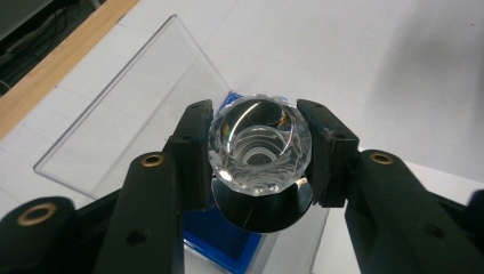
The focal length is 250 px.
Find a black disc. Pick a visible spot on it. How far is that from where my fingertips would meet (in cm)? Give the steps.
Where the fingertips would meet: at (253, 126), depth ≈ 10.8 cm
Black disc: at (264, 214), depth ≈ 10.4 cm
Ahead = object depth - fingertip depth = 10.4 - 10.8 = -0.4 cm
Right of the fingertips ≈ 0.4 cm
Down from the fingertips ≈ 3.7 cm
Total distance = sqrt(ahead^2 + right^2 + down^2) = sqrt((-0.4)^2 + 0.4^2 + 3.7^2) = 3.7 cm
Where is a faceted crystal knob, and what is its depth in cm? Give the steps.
Position in the image: (259, 135)
Opposite edges: (260, 95), (260, 195)
Size in pixels = 195 - 95 = 100 px
True size ≈ 3.7 cm
Distance = focal length * true size / size in pixels = 250 * 3.7 / 100 = 9.2 cm
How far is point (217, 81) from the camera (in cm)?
26.8
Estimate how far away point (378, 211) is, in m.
0.063
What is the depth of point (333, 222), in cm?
18.2
